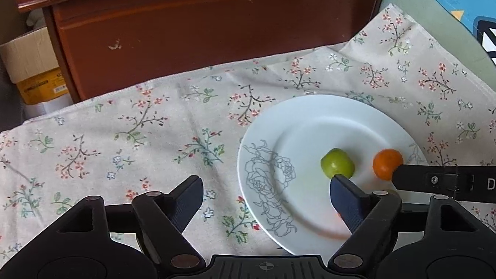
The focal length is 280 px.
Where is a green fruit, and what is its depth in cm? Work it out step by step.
Pixel: (336, 162)
Edges: (325, 175), (349, 157)
Size in the image = √((349 − 325)² + (175 − 157)²) = 30 px
Actual size ≈ 2.8 cm
Distance from the camera = focal length × actual size ÷ size in the image = 280 × 2.8 ÷ 30 = 26.1 cm
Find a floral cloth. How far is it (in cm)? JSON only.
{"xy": [118, 145], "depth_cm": 25.5}
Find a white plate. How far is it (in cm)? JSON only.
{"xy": [284, 184], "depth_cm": 24.8}
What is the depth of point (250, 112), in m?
0.310
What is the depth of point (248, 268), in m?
0.057
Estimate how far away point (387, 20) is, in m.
0.351
